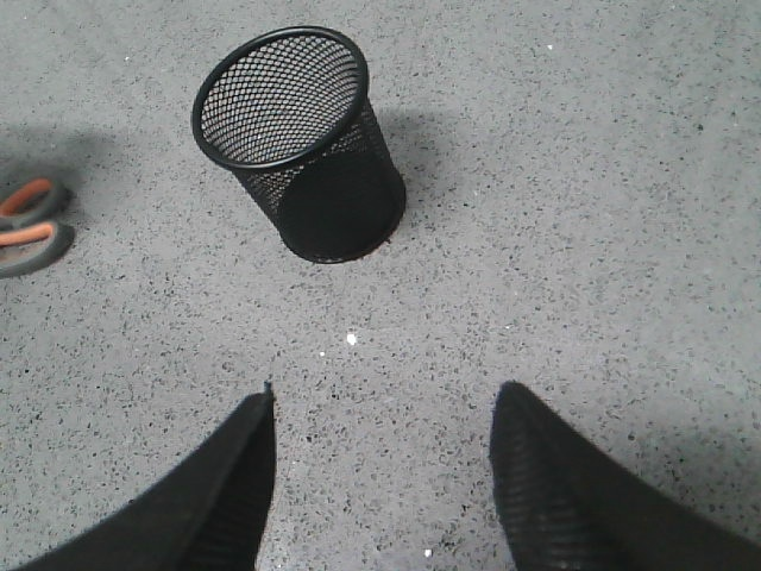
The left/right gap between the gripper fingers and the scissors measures 239 mm to the left.
